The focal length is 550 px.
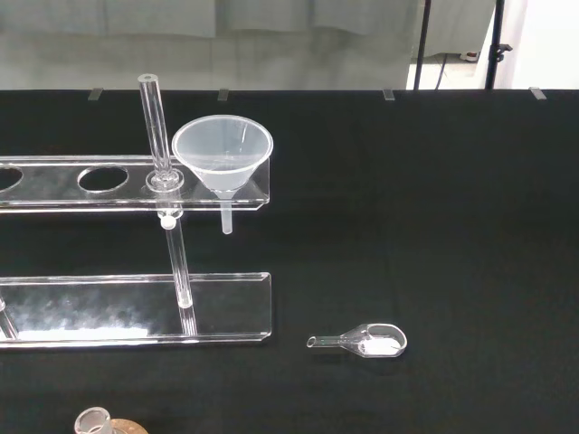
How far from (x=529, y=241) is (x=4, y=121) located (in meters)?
0.852

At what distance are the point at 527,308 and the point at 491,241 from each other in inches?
4.52

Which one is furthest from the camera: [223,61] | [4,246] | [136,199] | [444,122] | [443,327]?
[223,61]

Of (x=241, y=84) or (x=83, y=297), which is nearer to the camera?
(x=83, y=297)

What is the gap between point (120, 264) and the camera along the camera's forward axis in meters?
0.695

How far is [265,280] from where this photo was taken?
2.218 feet

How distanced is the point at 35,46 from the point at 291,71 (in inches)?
21.61

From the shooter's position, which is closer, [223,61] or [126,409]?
[126,409]

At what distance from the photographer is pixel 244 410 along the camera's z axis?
1.788 feet

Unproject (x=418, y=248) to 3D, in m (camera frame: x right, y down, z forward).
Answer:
(0.166, 0.040, 0.726)

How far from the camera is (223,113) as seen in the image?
98.6cm

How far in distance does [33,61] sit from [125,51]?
7.91 inches

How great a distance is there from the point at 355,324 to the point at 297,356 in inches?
3.14

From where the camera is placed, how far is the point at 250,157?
52.4 centimetres

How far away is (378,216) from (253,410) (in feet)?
1.112

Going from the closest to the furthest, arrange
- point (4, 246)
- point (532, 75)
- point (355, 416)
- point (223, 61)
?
point (355, 416) → point (4, 246) → point (223, 61) → point (532, 75)

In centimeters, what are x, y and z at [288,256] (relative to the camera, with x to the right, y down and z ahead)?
(-0.5, 4.9, 71.0)

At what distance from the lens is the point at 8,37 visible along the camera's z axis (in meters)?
1.172

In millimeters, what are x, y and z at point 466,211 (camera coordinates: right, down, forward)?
(247, -10, 787)

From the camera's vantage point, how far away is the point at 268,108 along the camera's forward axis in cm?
100.5

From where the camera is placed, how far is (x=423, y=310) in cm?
64.6

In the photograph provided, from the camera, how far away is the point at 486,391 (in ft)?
1.857

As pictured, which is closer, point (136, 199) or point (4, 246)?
point (136, 199)
